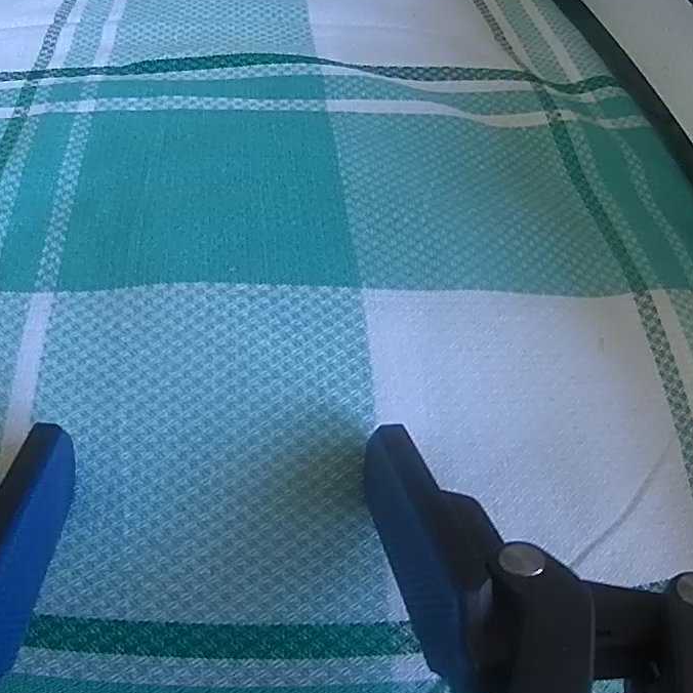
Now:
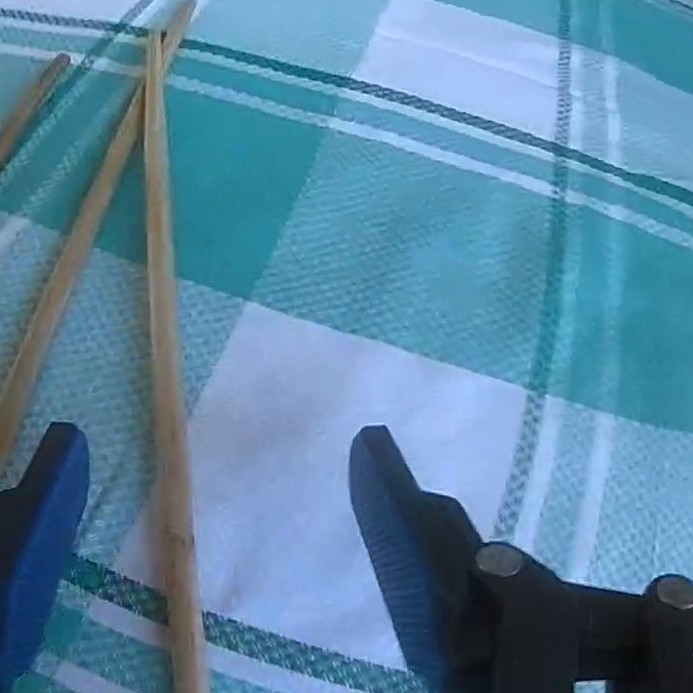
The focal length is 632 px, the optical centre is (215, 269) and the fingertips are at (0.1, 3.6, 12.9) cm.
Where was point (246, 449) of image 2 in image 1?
out of view
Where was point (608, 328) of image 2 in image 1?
[55, 212]
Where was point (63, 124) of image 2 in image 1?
out of view
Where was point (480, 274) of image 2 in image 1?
out of view
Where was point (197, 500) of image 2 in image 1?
out of view
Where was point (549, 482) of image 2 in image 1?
out of view
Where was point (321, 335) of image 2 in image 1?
out of view
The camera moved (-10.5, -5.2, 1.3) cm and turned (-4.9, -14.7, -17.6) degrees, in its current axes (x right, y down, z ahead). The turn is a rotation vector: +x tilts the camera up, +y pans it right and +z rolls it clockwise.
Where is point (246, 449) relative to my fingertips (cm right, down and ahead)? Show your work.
In image 1: out of view, so can't triangulate
Estimated depth ≈ 14.1 cm
Right of the camera = (x - centre x) * depth / focal length = (246 - 215) * 14.1 / 632 = 0.7 cm
Down from the camera = (y - centre y) * depth / focal length = (449 - 269) * 14.1 / 632 = 4.0 cm
Offset = (right, down, depth) - fingertips = (0.7, 4.0, 14.1) - (0.1, 3.6, 12.9) = (0.6, 0.4, 1.2) cm
Between the fingers? maybe
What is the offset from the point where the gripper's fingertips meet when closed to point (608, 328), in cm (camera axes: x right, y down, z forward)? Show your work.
In image 1: (55, 212)
Lens distortion: too large to triangulate
Estimated depth ≈ 15.5 cm
Right of the camera ≈ 11.2 cm
Down from the camera ≈ 1.7 cm
Offset = (right, down, depth) - fingertips = (11.2, 1.7, 15.5) - (0.1, 3.6, 12.9) = (11.1, -1.9, 2.6) cm
Between the fingers? no
